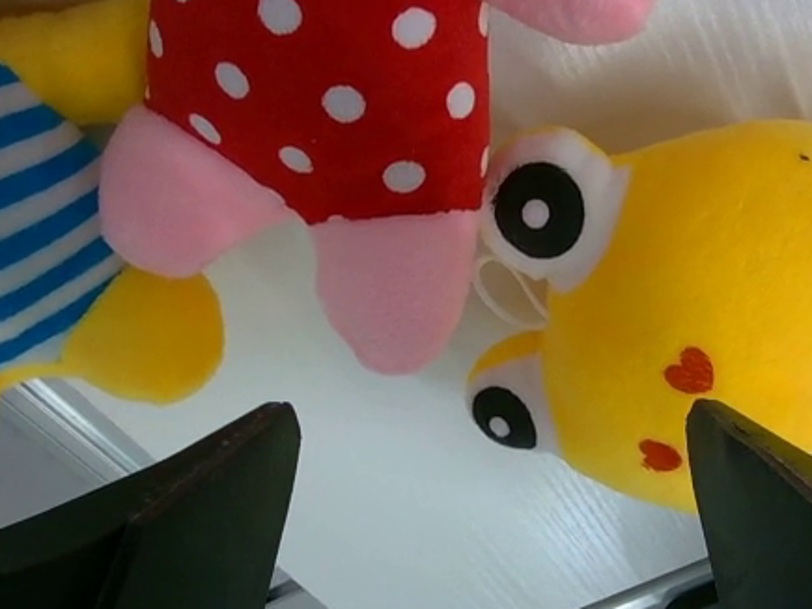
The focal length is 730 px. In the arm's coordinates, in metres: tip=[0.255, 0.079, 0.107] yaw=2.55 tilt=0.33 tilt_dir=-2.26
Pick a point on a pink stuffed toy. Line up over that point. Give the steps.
Pink stuffed toy: pixel (320, 45)
Spot straight below the gripper: (484, 279)
Error right in the image ~ -0.030 m
Error up in the image ~ 0.069 m
Image right, in the arm's axes = (cos(yaw), sin(yaw)) = (cos(2.55), sin(2.55)) = (-0.830, 0.558)
Image up, in the arm's axes = (-sin(yaw), cos(yaw)) = (-0.558, -0.830)
Move = error right * image right + error up * image up = -0.030 * (-0.830, 0.558) + 0.069 * (-0.558, -0.830) = (-0.014, -0.074) m
Goal = tip + move = (0.255, 0.079) + (-0.014, -0.074) = (0.241, 0.005) m
Distance to move = sqrt((-0.014)**2 + (-0.074)**2) = 0.075 m
Lined up before moving (within 0.02 m)? 0.075 >= 0.02, so no
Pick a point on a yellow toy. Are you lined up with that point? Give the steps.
Yellow toy: pixel (756, 266)
Spot straight below the gripper: (484, 279)
Error right in the image ~ 0.060 m
Error up in the image ~ 0.022 m
Image right, in the arm's axes = (cos(yaw), sin(yaw)) = (cos(2.55), sin(2.55)) = (-0.830, 0.558)
Image up, in the arm's axes = (-sin(yaw), cos(yaw)) = (-0.558, -0.830)
Move = error right * image right + error up * image up = 0.060 * (-0.830, 0.558) + 0.022 * (-0.558, -0.830) = (-0.062, 0.015) m
Goal = tip + move = (0.255, 0.079) + (-0.062, 0.015) = (0.193, 0.094) m
Distance to move = sqrt((-0.062)**2 + 0.015**2) = 0.064 m
Lined up (within 0.02 m)? 0.064 >= 0.02, so no
